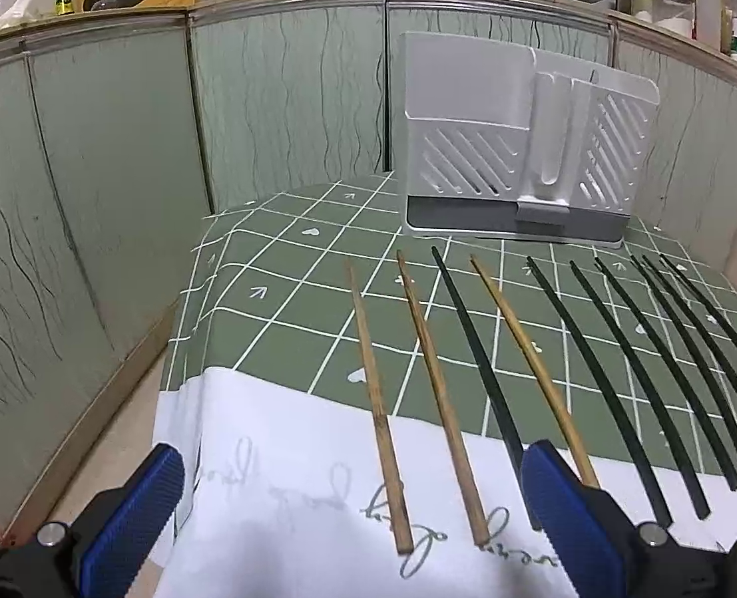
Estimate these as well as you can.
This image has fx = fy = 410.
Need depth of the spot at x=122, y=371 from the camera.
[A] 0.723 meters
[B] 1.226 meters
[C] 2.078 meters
[A] 0.723 meters
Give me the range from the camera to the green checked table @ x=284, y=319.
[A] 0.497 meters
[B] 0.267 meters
[B] 0.267 meters
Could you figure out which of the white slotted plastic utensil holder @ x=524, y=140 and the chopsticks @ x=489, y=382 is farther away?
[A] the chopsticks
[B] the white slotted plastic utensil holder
[B] the white slotted plastic utensil holder
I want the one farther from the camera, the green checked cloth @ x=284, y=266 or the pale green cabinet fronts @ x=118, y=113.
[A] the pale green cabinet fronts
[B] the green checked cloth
[A] the pale green cabinet fronts
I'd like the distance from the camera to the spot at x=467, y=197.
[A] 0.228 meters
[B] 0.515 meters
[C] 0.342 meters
[C] 0.342 meters
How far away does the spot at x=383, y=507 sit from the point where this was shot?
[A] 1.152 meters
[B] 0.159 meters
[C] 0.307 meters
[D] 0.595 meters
[B] 0.159 meters
